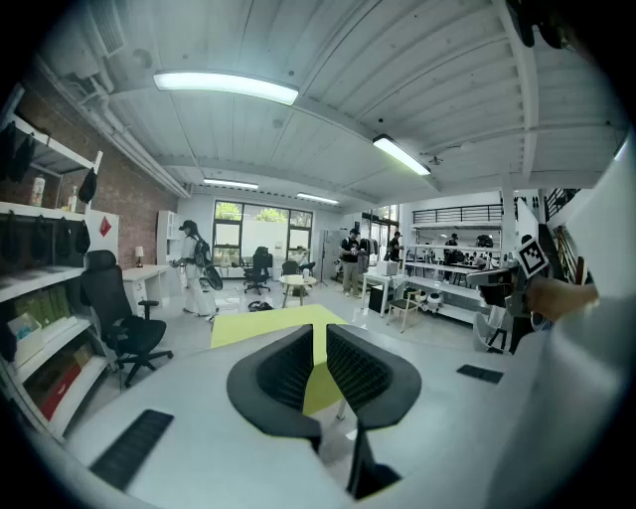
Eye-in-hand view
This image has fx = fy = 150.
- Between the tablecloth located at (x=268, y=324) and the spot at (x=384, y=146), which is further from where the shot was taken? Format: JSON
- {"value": "spot at (x=384, y=146)"}
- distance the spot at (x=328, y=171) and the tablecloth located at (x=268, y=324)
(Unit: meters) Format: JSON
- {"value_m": 4.322}
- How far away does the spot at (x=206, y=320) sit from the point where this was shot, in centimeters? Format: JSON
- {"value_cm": 267.0}
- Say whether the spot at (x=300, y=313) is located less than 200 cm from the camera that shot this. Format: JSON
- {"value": true}
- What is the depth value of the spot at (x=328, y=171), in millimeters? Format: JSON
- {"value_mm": 4172}
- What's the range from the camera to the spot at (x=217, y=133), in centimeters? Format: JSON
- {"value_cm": 226.8}
